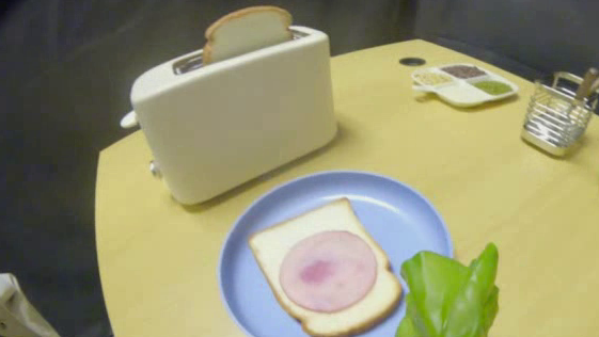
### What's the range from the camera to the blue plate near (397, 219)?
I'd estimate 12.5 inches.

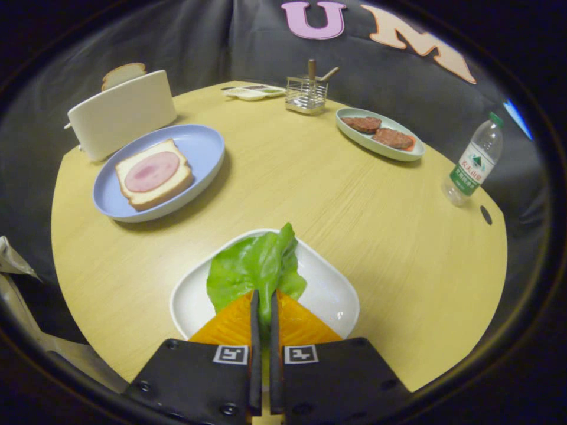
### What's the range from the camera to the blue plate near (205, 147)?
I'd estimate 10.1 inches.

